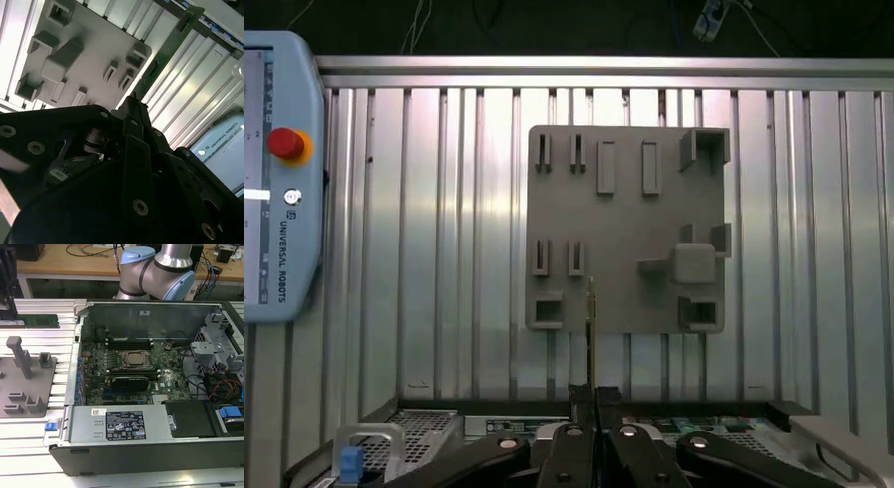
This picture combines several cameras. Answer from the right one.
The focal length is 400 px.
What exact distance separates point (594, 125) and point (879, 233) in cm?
33.1

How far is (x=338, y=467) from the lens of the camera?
0.264 metres

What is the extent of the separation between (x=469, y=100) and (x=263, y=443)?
42.0cm

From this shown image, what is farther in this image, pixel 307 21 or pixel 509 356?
pixel 307 21

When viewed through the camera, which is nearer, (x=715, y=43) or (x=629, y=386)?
(x=629, y=386)

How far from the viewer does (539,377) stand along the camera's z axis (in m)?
0.420

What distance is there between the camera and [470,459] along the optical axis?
99 mm

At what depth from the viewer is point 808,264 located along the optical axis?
0.428 meters

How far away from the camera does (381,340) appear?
0.422m

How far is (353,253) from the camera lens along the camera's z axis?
1.399 feet

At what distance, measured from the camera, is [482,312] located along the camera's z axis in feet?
1.392

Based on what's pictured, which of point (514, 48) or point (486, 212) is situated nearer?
point (486, 212)

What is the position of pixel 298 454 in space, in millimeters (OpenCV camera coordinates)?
(-278, 211, 412)

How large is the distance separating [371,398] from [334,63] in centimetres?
36.4

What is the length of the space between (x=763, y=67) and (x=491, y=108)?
0.990 ft

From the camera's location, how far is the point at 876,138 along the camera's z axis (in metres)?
0.438

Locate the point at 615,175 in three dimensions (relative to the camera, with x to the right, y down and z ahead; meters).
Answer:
(0.051, -0.078, 0.424)

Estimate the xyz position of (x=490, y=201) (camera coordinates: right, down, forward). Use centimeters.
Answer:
(-8.2, -5.1, 43.1)

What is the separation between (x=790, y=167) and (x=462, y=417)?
0.434 metres

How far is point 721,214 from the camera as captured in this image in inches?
16.63

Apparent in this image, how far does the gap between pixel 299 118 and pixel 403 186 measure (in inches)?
4.60
